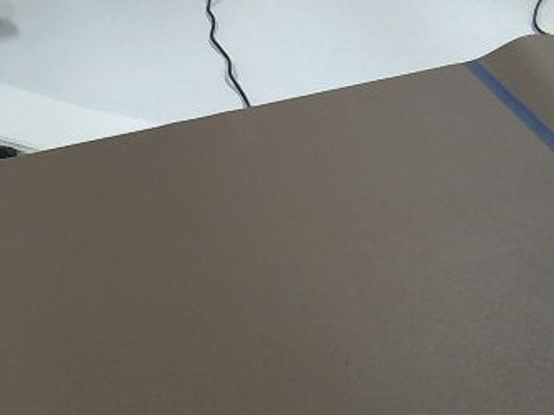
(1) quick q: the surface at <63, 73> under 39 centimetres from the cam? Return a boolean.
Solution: False
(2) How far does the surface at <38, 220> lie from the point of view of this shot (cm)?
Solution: 47.7 centimetres
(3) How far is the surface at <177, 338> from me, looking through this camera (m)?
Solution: 0.401 metres
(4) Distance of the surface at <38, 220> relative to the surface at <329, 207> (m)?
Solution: 0.183 metres
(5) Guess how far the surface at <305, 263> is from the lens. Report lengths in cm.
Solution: 44.2 centimetres
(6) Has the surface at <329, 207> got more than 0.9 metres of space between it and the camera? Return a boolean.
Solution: False
